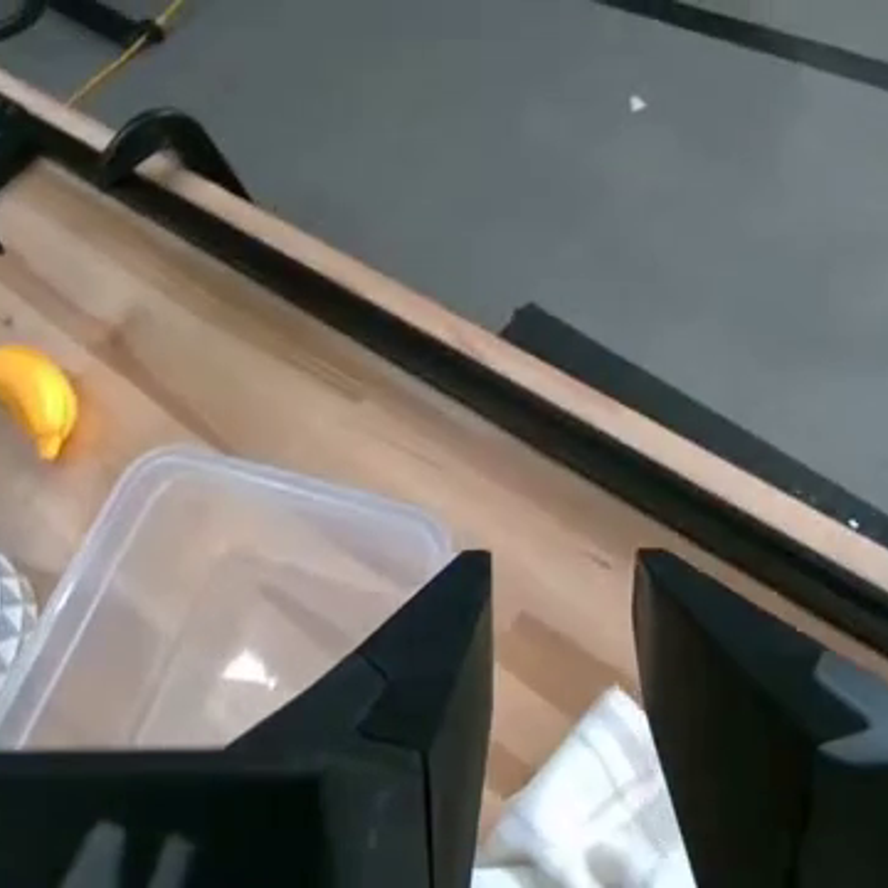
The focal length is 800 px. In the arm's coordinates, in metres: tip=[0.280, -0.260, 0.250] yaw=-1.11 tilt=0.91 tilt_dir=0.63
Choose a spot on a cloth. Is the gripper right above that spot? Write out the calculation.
Cloth: at (588, 825)
Where the gripper would land: (654, 799)
Offset right in the picture ~ -0.025 m
Offset up in the picture ~ -0.010 m
Picture right, in the arm's axes = (cos(yaw), sin(yaw)) = (cos(-1.11), sin(-1.11)) = (0.445, -0.896)
Picture up, in the arm's axes = (-sin(yaw), cos(yaw)) = (0.896, 0.445)
Move = offset right * picture right + offset up * picture up = -0.025 * (0.445, -0.896) + (-0.010) * (0.896, 0.445) = (-0.020, 0.018) m
Goal = tip + move = (0.280, -0.260) + (-0.020, 0.018) = (0.260, -0.242) m
Length of the move = sqrt((-0.020)**2 + 0.018**2) = 0.027 m
Lined up (within 0.02 m)? 0.027 >= 0.02, so no
